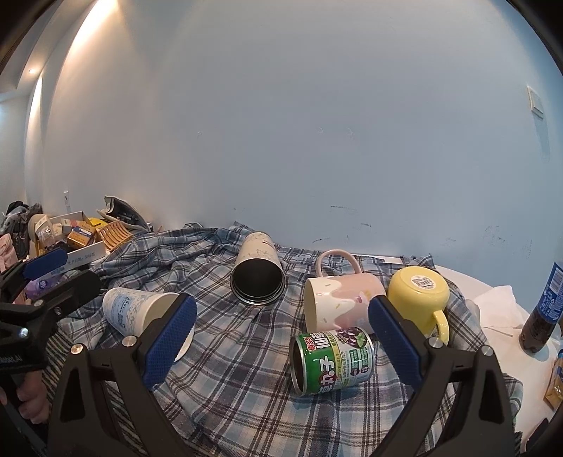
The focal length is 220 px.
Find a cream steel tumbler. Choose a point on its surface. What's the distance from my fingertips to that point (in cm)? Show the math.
Where the fingertips would meet: pixel (282, 294), depth ≈ 12.9 cm
Cream steel tumbler: pixel (257, 271), depth ≈ 35.2 cm
Forward = object depth - fingertip depth = 35.2 - 12.9 = 22.3 cm
Right of the fingertips ≈ -4.0 cm
Down from the fingertips ≈ 2.3 cm
Straight-line distance = √(forward² + right² + down²) = √(22.3² + (-4.0)² + 2.3²) = 22.8 cm
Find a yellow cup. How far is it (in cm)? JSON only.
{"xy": [418, 295], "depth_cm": 19.8}
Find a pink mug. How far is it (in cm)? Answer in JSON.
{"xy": [341, 299], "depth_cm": 22.7}
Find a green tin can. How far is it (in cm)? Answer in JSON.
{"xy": [334, 359], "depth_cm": 16.4}
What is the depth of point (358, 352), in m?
0.168
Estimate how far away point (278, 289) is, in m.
0.345
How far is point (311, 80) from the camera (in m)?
0.392
